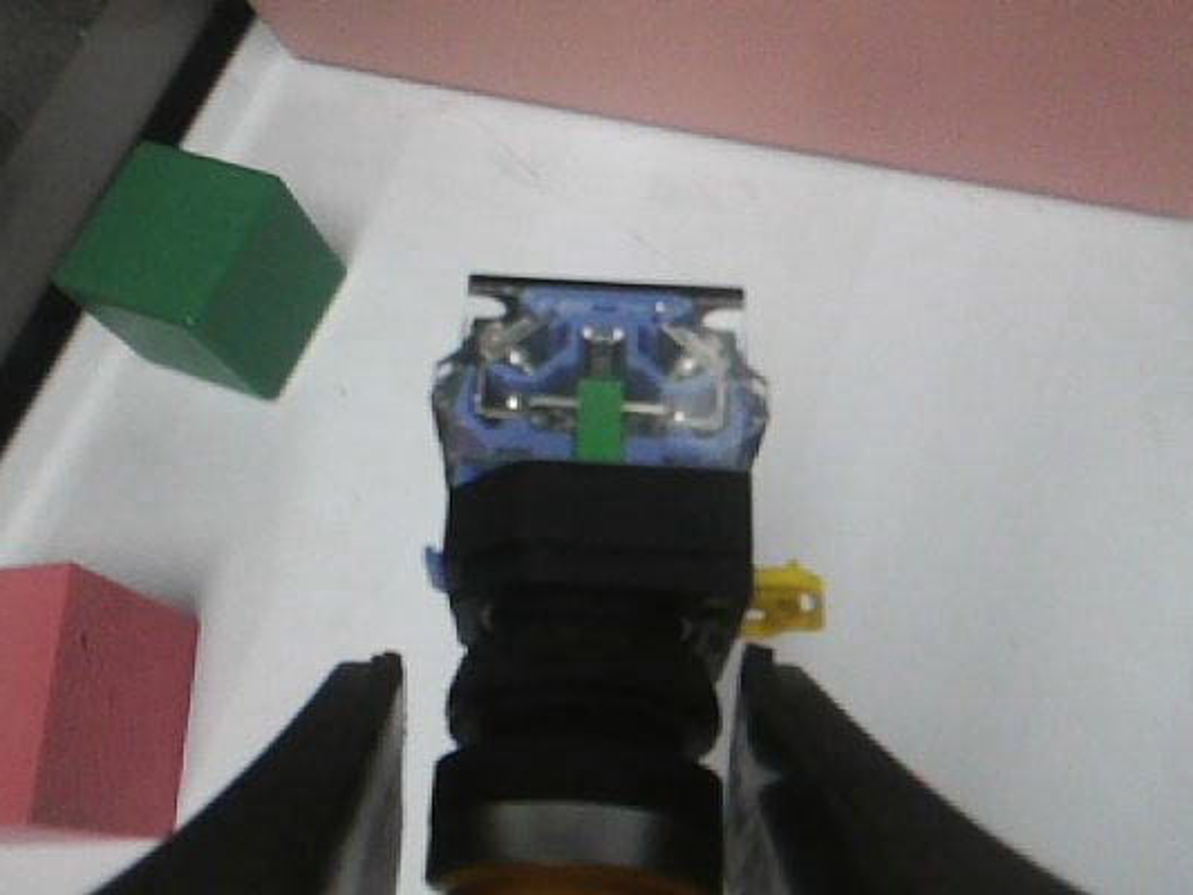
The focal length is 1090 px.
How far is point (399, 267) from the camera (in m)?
0.342
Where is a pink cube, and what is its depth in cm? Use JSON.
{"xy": [16, 694], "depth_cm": 24.4}
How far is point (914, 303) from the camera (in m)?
0.298
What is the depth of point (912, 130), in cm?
29.1
